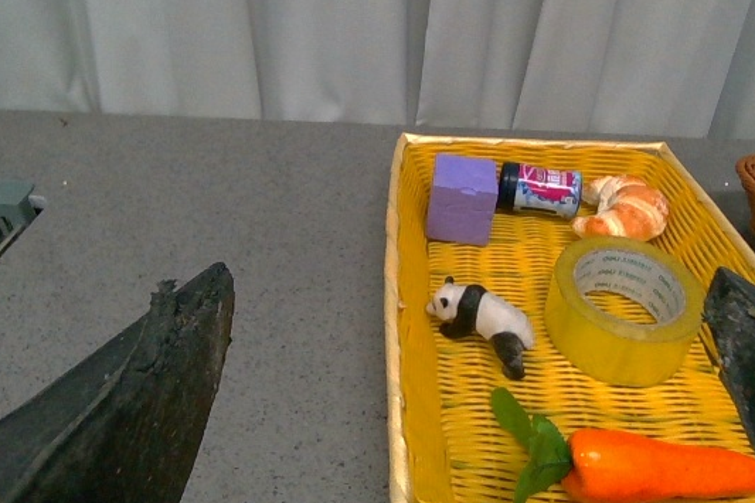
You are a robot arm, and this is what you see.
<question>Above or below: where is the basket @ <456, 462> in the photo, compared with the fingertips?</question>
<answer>below</answer>
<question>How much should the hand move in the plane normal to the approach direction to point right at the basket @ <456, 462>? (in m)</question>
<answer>right 0.017, down 0.260</answer>
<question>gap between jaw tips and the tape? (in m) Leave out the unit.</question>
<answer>0.335</answer>
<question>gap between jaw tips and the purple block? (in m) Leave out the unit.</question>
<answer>0.399</answer>
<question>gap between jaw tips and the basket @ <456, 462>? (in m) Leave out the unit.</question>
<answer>0.294</answer>
